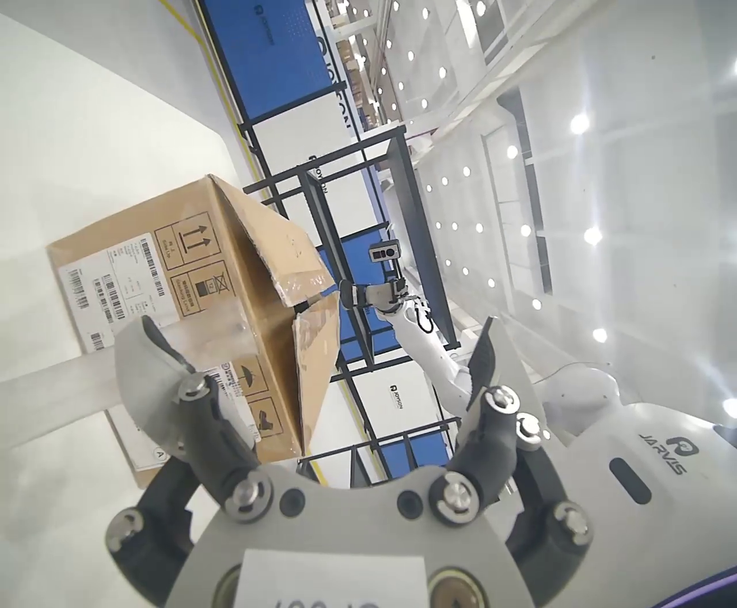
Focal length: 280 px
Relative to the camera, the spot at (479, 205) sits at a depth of 539 cm.
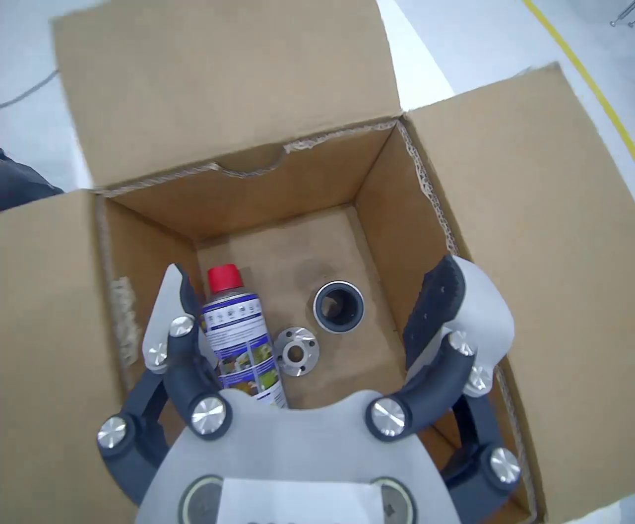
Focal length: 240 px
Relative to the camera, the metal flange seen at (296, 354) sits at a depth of 28 cm.
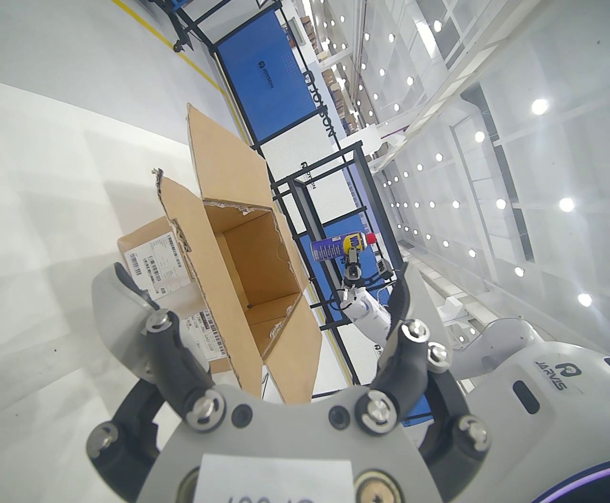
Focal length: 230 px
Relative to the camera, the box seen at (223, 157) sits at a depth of 35 cm.
